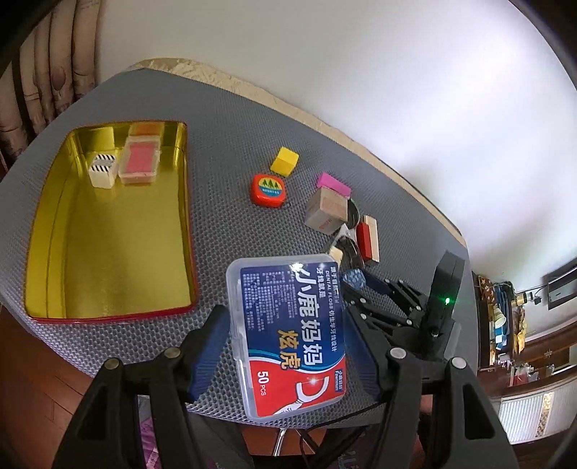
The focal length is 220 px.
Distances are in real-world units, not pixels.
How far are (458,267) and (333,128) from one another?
0.449 m

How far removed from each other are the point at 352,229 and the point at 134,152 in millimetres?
331

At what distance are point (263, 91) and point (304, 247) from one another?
15.61 inches

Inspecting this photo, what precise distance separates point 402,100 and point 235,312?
1.832 ft

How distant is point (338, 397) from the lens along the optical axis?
0.102 metres

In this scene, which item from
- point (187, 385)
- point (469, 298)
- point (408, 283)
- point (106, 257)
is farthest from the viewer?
point (469, 298)

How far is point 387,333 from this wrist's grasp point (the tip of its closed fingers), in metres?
0.145

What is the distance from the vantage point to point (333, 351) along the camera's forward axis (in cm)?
10.6

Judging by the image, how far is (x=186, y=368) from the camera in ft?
0.220

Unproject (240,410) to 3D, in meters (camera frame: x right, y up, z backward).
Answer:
(-0.046, -0.170, -0.183)

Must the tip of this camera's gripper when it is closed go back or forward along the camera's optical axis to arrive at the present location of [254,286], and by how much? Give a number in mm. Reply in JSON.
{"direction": "back", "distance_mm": 25}

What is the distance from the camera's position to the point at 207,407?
6.78 inches

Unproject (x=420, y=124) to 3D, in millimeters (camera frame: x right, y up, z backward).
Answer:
(341, 311, -415)

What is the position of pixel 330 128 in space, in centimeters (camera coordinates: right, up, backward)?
(11.1, 28.9, -47.2)

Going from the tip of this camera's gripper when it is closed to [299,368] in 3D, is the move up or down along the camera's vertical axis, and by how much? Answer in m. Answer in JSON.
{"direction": "down", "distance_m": 0.026}

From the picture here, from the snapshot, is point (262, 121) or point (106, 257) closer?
point (106, 257)

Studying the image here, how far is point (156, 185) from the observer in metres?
0.240

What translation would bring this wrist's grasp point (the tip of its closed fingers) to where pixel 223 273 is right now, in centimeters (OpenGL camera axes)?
(-6.8, 0.6, -10.8)

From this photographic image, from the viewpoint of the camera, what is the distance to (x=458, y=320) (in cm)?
41.9

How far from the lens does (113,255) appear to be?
189 mm

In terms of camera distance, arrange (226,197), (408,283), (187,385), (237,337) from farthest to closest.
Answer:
(408,283) → (226,197) → (237,337) → (187,385)

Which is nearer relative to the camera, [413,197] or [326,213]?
[326,213]

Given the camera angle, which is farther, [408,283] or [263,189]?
[408,283]

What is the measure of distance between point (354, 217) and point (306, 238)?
0.098 metres

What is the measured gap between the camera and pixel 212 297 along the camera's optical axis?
0.222 m

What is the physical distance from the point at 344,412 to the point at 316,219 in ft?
0.872

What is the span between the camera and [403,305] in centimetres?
25.7
